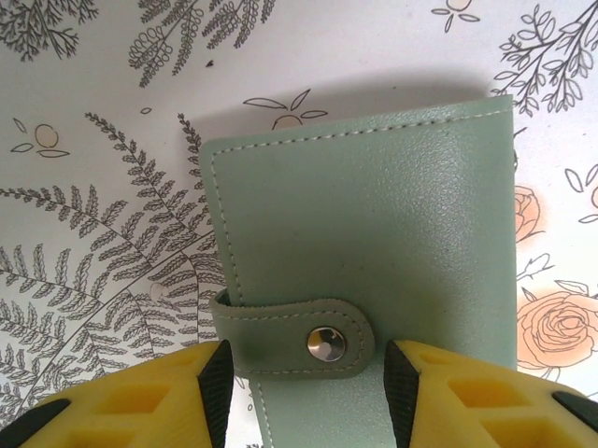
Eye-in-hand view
(1) How far is the point at 339,177 from me, looking through this camera in centimetres?
Solution: Close to 8.3 cm.
(2) How far is the point at 483,96 from me, looking through this camera in centimetres?
Solution: Close to 9.2 cm.
(3) How far is the point at 172,45 from me, looking through this camera in centimetres?
Solution: Close to 9.7 cm.
(4) How far is the point at 143,272 from me, looking through this camera in centimetres?
Solution: Close to 11.8 cm.
(5) How far is the point at 345,329 from me, looking through this camera in centimetres?
Solution: Close to 8.9 cm.
(6) How far is the point at 338,371 from me, looking through this camera in centimetres?
Solution: Close to 9.2 cm.
